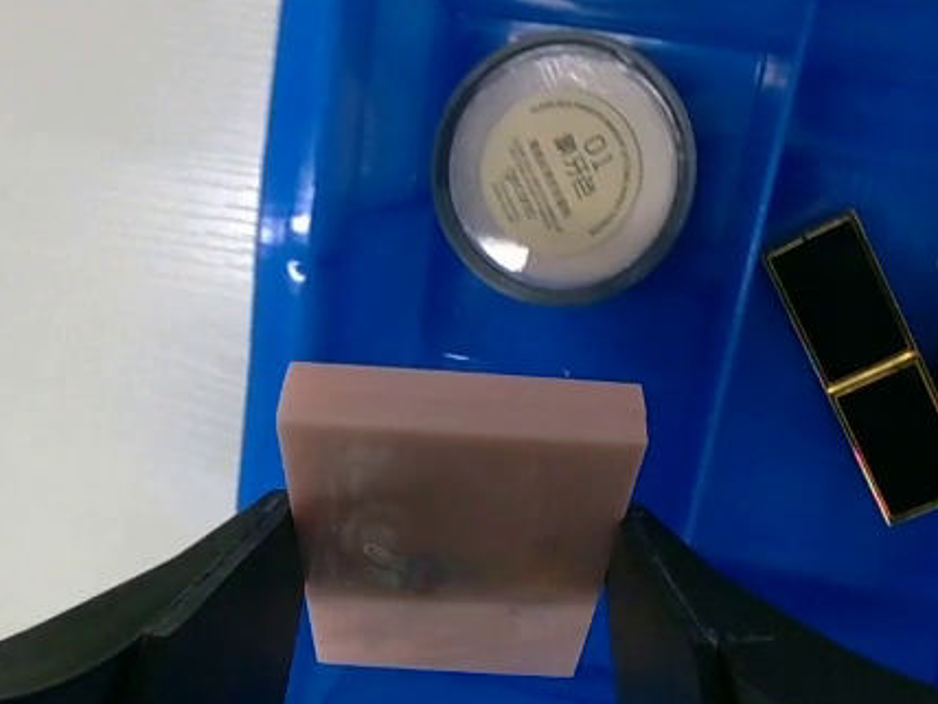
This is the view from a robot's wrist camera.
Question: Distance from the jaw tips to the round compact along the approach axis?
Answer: 3.4 inches forward.

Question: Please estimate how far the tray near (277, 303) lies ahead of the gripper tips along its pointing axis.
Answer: Around 1.5 inches to go.

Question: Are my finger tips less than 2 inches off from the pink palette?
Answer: yes

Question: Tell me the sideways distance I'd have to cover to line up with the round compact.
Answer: Around 0.9 inches to the right.

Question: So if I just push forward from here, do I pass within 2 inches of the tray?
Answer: yes

